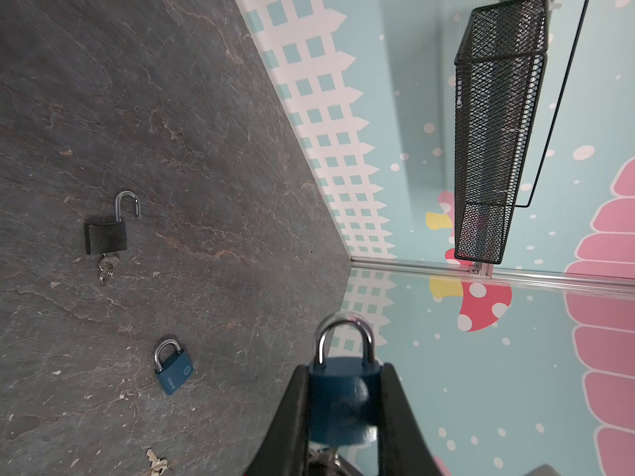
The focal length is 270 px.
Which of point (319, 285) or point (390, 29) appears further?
point (319, 285)

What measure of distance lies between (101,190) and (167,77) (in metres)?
0.152

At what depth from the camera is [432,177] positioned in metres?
0.608

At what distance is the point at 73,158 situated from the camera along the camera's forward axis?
0.878ft

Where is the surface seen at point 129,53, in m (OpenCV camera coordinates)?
(-0.202, -0.187, 0.301)

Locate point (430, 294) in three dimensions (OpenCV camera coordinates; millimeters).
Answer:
(367, 168, 833)

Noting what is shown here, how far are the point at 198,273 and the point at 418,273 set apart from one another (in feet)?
2.342

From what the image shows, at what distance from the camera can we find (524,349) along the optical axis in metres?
0.656

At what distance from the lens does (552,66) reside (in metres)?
0.358

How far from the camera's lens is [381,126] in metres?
0.552

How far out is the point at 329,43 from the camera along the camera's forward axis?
46.4 centimetres

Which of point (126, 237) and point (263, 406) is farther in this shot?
point (263, 406)

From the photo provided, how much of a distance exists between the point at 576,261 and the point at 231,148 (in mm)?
873

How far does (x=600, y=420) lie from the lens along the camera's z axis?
21.04 inches

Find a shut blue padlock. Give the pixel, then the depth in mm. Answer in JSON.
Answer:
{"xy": [173, 373], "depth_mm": 354}

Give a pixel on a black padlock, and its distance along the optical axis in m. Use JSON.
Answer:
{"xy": [106, 237], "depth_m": 0.284}

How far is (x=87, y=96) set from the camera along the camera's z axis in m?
0.273

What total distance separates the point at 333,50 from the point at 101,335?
0.510 metres

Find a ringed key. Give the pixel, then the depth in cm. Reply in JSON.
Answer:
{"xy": [107, 262], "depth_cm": 29.4}

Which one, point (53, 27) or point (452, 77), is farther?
point (452, 77)
